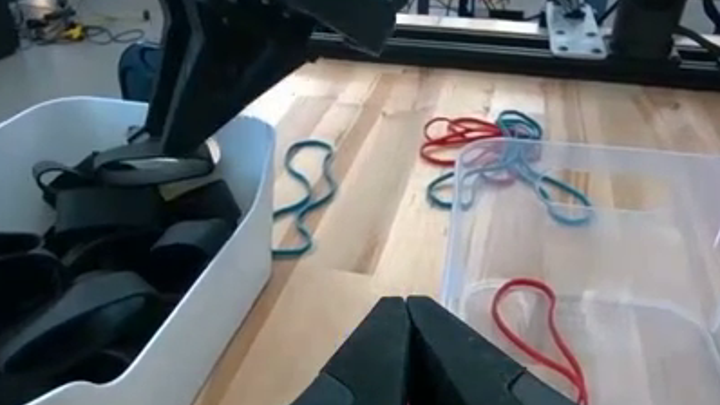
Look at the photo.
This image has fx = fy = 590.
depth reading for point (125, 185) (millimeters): 286
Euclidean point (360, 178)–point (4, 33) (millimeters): 3488
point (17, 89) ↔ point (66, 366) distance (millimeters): 3073
